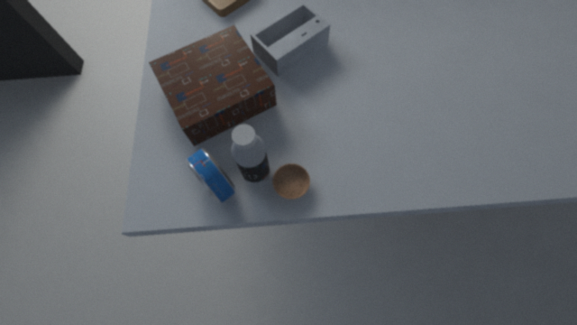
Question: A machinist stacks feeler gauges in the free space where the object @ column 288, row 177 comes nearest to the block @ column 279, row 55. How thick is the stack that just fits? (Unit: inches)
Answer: About 7.3 inches

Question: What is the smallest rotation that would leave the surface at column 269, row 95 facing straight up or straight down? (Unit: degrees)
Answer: About 90 degrees

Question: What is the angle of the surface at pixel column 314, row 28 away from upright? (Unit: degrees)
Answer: About 89 degrees

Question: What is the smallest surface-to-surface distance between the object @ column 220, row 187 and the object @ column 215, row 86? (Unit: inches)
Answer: About 1.6 inches

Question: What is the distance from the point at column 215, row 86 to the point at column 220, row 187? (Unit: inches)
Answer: About 7.1 inches

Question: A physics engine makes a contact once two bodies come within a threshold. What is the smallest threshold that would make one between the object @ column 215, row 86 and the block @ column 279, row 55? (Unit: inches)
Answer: About 0.8 inches

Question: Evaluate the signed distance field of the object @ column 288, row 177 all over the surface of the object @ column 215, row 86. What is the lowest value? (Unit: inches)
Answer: About 4.5 inches

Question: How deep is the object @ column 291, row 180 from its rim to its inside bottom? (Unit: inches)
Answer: About 0.6 inches

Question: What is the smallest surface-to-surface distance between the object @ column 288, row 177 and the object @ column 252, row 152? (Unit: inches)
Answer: About 0.4 inches

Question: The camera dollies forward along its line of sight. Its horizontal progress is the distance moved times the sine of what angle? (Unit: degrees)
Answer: About 22 degrees

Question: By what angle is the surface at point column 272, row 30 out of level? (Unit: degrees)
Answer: About 89 degrees

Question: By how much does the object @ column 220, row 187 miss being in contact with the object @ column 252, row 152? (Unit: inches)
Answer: About 0.8 inches

